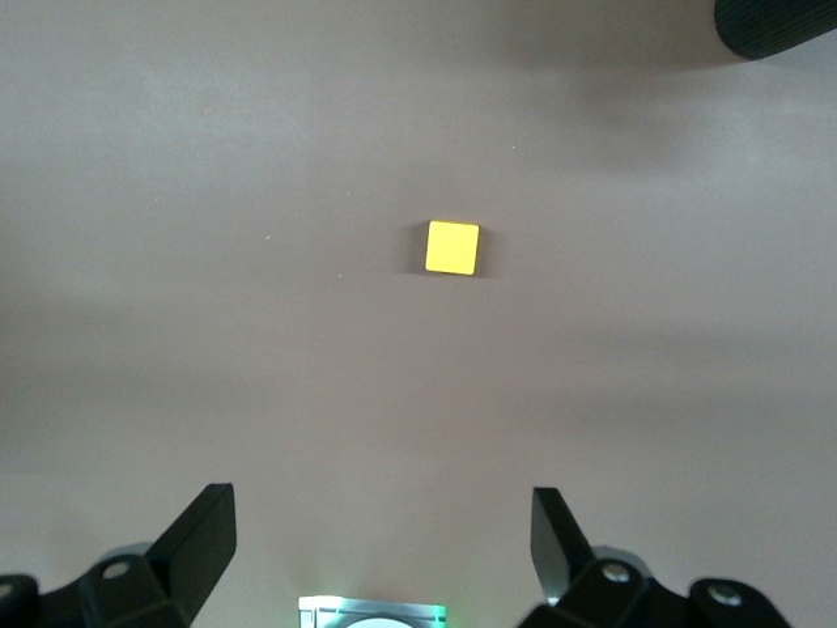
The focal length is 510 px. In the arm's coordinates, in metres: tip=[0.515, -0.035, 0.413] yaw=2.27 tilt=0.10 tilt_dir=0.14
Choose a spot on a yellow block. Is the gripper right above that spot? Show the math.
Yellow block: at (451, 241)
Going straight down, the gripper lands at: (428, 295)
Error right in the picture: about 0.026 m
Error up in the picture: about 0.063 m
Picture right, in the arm's axes = (cos(yaw), sin(yaw)) = (cos(2.27), sin(2.27)) = (-0.644, 0.765)
Picture up, in the arm's axes = (-sin(yaw), cos(yaw)) = (-0.765, -0.644)
Move = error right * picture right + error up * picture up = 0.026 * (-0.644, 0.765) + 0.063 * (-0.765, -0.644) = (-0.065, -0.021) m
Goal = tip + move = (0.515, -0.035) + (-0.065, -0.021) = (0.450, -0.056) m
Length of the move = sqrt((-0.065)^2 + (-0.021)^2) = 0.068 m
Lined up (within 0.02 m)? 0.068 >= 0.02, so no
